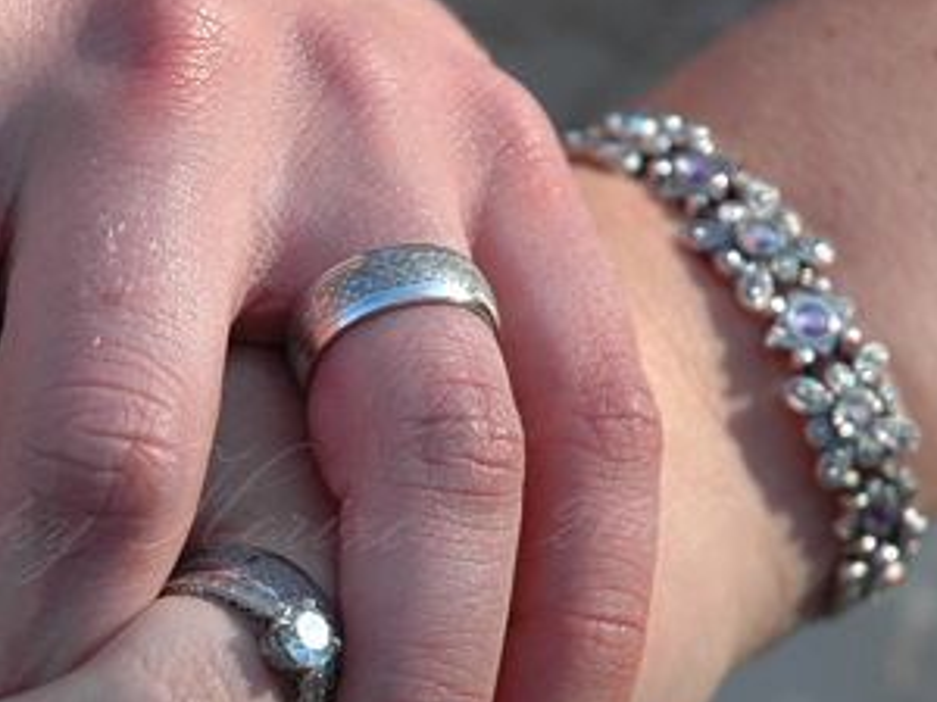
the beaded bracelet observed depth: 0.273 m.
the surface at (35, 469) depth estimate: 0.199 m.
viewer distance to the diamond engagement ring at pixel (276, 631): 0.203 m.
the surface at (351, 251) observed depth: 0.221 m.
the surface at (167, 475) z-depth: 0.200 m.
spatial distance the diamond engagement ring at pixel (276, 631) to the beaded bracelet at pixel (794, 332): 0.101 m.
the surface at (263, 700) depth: 0.201 m.
